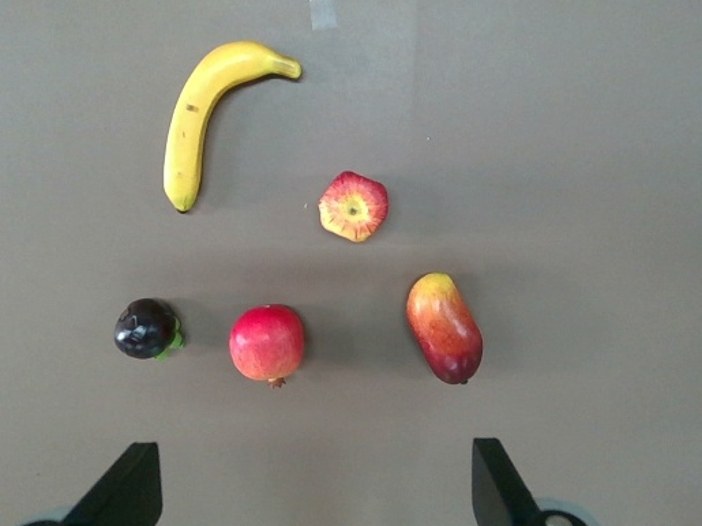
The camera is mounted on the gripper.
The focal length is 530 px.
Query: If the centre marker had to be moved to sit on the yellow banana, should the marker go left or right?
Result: left
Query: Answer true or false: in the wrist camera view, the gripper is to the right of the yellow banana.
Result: true
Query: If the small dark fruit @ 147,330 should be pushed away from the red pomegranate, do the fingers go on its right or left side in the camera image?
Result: right
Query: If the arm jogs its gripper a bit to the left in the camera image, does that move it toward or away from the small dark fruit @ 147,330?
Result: toward
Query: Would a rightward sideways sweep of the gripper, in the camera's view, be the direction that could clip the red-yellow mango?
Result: yes
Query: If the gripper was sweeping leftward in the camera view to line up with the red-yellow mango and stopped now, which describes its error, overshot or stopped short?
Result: overshot
